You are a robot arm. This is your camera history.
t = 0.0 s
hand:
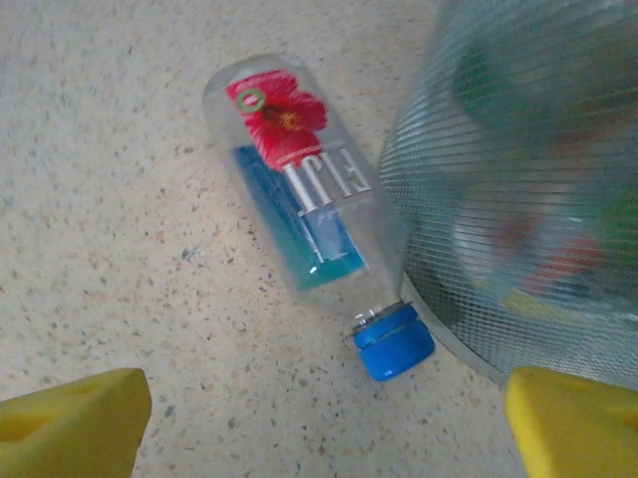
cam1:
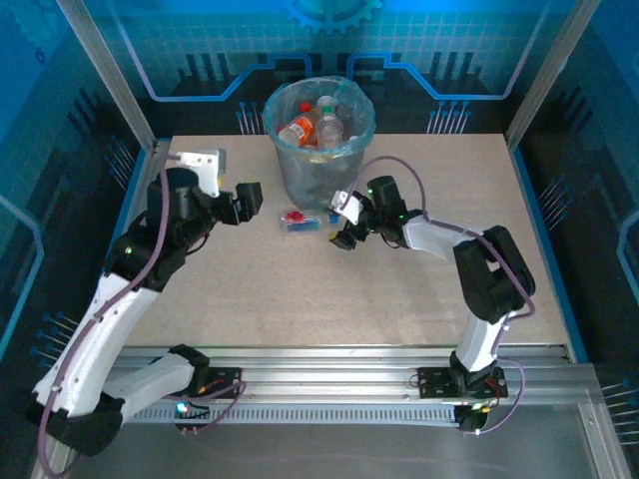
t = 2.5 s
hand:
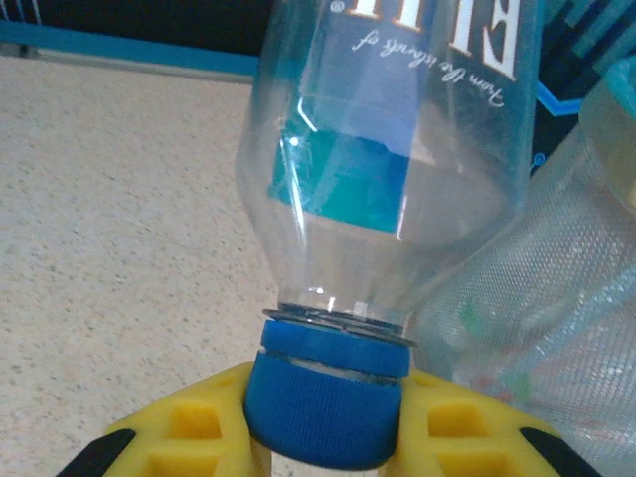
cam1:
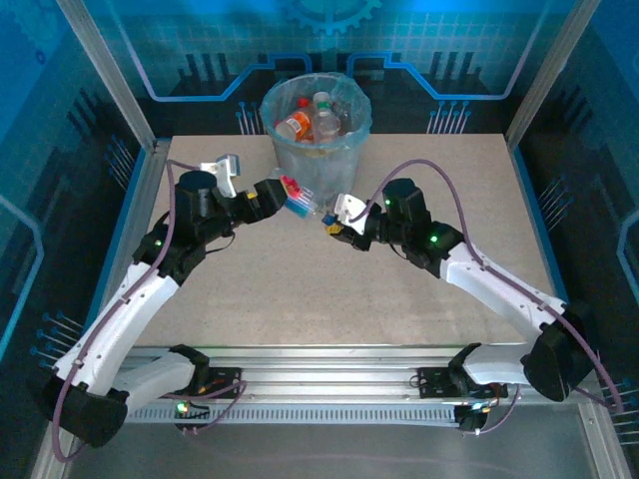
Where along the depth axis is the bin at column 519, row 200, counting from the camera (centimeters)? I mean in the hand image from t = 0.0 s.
About 11.9 centimeters.
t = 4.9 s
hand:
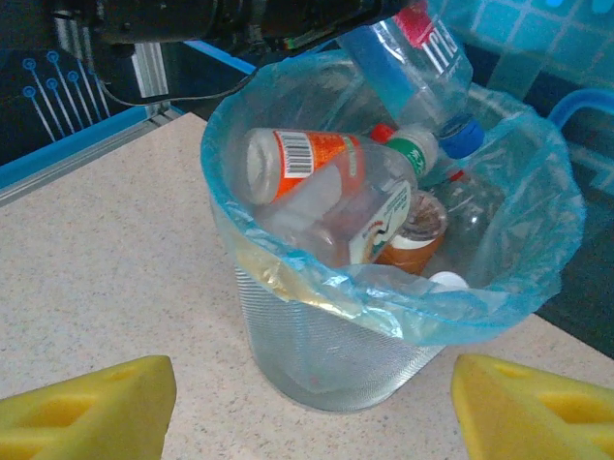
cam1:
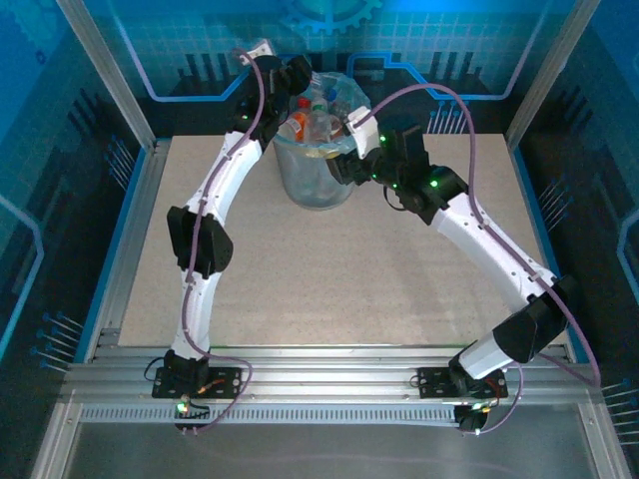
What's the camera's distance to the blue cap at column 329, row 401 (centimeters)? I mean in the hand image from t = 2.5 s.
About 6.5 centimeters.
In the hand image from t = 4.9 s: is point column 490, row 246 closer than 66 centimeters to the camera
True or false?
True.
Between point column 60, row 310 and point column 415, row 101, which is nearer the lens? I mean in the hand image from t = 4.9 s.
Point column 415, row 101.
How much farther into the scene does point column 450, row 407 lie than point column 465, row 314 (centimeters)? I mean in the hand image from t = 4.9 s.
About 24.9 centimeters.
